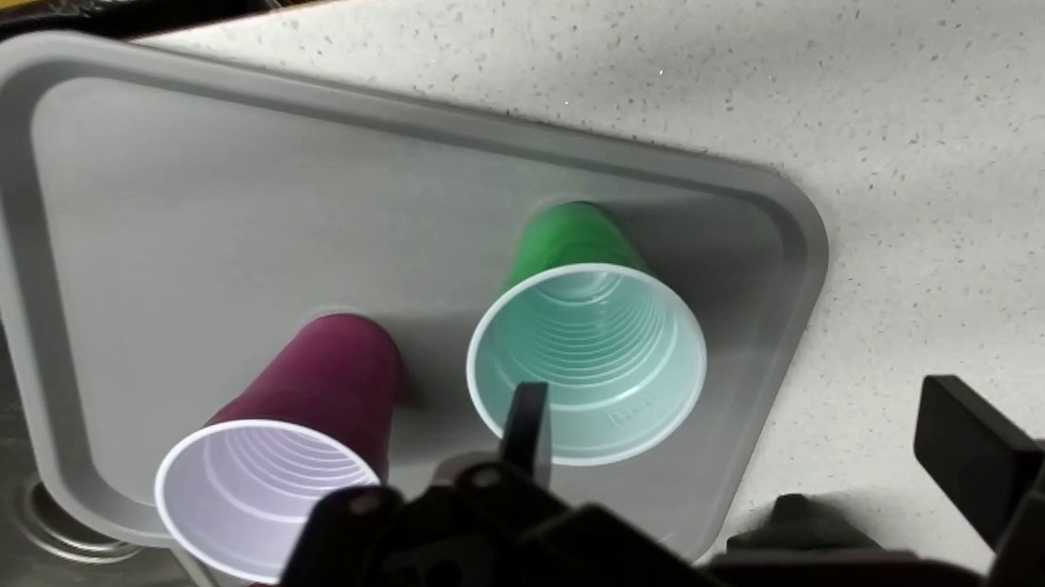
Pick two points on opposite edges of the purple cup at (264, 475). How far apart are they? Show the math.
Real span ≈ 13.5 cm
Edges: (187, 550), (397, 348)
Apparent span = √((397 - 187)² + (550 - 348)²) = 291 px
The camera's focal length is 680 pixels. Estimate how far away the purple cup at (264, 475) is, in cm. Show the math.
Distance from the camera = focal length × real span / apparent span = 680 × 13.5 / 291 = 31.5 cm
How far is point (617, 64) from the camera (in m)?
0.32
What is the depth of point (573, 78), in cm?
32.6
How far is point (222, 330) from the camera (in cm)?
37.6
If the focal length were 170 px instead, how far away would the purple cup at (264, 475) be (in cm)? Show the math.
Distance from the camera = focal length × real span / apparent span = 170 × 13.5 / 291 = 7.9 cm
